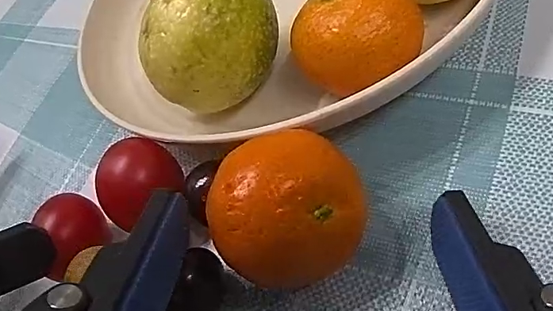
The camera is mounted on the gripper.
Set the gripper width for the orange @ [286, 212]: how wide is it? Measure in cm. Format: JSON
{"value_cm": 3.8}
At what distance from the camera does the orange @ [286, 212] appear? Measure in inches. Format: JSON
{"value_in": 4.2}
